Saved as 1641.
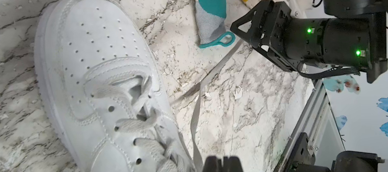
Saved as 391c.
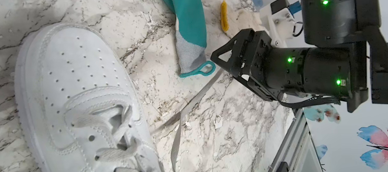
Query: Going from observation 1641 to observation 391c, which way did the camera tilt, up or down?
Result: up
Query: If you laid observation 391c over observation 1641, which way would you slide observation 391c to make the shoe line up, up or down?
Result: up
